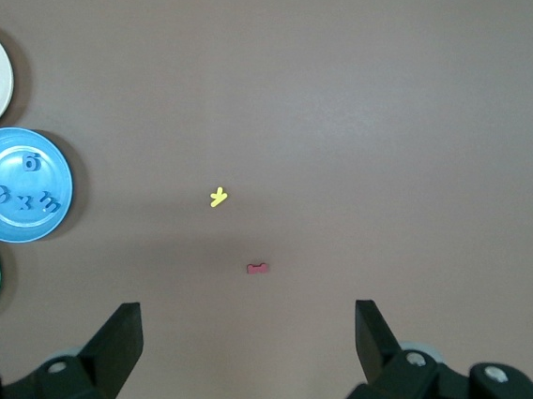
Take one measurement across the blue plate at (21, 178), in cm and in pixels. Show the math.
Physical span ≈ 19.4 cm
Opposite edges: (21, 128), (21, 242)
Span in the image = 242 − 128 = 114 px
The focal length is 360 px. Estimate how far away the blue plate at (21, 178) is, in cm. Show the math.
Distance from the camera = focal length × physical span / span in the image = 360 × 19.4 / 114 = 61.3 cm
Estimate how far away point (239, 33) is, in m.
0.615
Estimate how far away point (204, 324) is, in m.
0.654
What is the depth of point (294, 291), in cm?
64.8
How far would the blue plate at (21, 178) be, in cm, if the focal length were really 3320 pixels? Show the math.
Distance from the camera = focal length × physical span / span in the image = 3320 × 19.4 / 114 = 565.0 cm
